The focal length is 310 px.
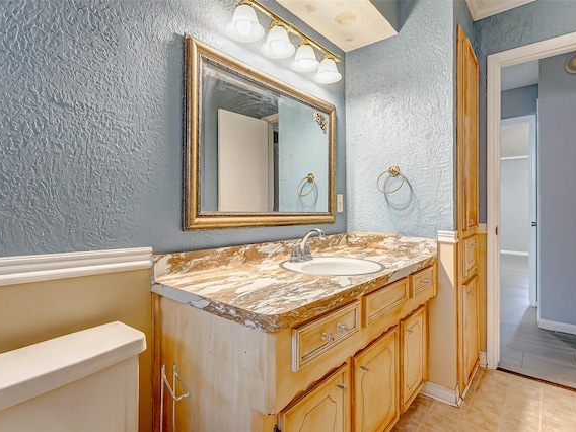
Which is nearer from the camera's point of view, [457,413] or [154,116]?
[154,116]

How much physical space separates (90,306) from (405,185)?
160 cm

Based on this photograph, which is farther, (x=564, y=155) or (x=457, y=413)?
(x=564, y=155)

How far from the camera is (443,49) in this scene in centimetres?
166

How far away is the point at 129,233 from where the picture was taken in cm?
101

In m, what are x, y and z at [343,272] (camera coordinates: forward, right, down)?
(1.45, 0.26, 0.26)

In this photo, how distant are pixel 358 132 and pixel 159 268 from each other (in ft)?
4.78

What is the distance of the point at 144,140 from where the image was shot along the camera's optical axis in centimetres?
105

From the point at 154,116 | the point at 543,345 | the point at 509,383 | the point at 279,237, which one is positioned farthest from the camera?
the point at 543,345

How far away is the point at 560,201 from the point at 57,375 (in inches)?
135

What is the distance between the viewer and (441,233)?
165 centimetres

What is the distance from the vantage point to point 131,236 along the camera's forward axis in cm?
102

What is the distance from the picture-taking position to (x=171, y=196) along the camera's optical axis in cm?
113

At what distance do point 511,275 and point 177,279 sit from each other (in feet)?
17.0

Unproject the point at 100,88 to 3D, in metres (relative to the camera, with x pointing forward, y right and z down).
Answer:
(0.95, -0.56, -0.38)

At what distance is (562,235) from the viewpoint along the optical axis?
2594 mm

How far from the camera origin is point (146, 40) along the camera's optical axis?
1.05 metres

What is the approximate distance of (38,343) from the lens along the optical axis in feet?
2.66

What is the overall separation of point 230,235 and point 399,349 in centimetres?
89

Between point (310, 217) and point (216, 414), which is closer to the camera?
point (216, 414)

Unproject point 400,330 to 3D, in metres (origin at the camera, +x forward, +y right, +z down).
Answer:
(1.36, 0.49, 0.50)

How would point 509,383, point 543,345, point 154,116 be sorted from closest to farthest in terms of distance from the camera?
point 154,116 → point 509,383 → point 543,345

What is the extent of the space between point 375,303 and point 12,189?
3.68 ft
